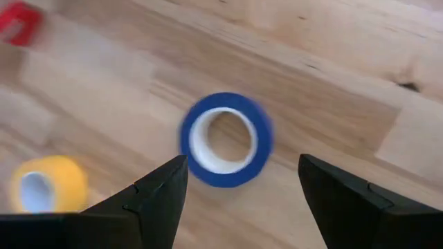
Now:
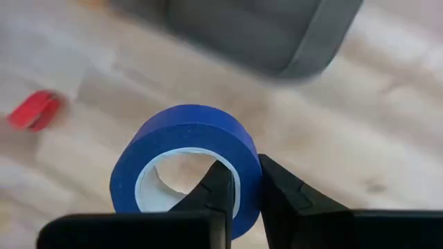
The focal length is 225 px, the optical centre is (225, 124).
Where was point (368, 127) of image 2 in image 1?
out of view
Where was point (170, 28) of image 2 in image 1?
out of view
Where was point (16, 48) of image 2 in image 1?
out of view
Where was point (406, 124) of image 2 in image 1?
out of view
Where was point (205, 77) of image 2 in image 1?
out of view
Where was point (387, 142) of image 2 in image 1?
out of view
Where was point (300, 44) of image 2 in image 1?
out of view
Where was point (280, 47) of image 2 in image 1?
out of view
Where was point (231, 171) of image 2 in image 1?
on the gripper
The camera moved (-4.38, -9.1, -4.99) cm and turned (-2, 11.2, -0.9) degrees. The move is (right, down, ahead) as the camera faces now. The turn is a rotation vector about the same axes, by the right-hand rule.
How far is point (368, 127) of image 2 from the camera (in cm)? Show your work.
Match in image 1: out of view, so can't triangulate
Depth by eye ≈ 19.9 cm
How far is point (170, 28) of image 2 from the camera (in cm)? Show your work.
Match in image 1: out of view, so can't triangulate
Depth by eye ≈ 20.1 cm
